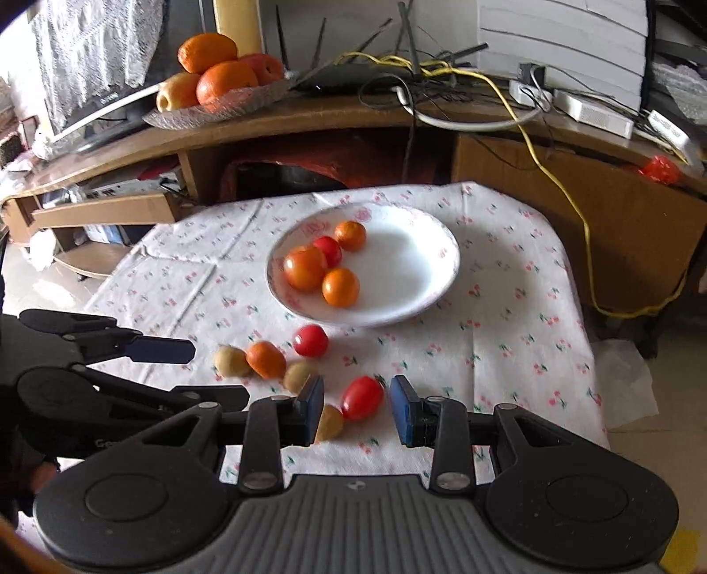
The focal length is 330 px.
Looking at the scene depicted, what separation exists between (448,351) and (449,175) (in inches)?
14.58

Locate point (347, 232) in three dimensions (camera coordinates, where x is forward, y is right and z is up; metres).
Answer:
(0.327, -0.008, 0.075)

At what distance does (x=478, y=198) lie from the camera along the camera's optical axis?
35.8 centimetres

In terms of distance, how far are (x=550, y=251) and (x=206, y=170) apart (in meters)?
0.506

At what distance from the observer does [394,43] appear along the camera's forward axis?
0.519m

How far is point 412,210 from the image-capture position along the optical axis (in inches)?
13.35

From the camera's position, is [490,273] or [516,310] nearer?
[516,310]

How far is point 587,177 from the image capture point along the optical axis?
31.5cm

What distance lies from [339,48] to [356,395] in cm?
69.7

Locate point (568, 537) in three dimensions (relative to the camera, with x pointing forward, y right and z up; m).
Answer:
(0.035, 0.035, -0.038)

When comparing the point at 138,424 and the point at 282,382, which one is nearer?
the point at 138,424

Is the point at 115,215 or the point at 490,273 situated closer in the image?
the point at 490,273

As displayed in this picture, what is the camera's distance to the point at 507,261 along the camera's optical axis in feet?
1.034

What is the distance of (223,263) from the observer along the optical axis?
14.26 inches

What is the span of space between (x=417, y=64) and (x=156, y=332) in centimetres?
52.3

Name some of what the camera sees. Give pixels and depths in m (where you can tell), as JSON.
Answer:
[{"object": "orange fruit", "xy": [265, 360], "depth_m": 0.238}, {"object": "yellow cord", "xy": [553, 177]}, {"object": "red tomato", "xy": [363, 398], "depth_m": 0.214}, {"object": "white floral bowl", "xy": [411, 247], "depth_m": 0.331}, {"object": "white cherry-print cloth", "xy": [508, 331], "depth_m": 0.259}, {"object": "wooden desk", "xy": [309, 119], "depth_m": 0.349}]

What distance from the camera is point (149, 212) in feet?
1.469

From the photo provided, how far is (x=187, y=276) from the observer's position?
1.165 feet
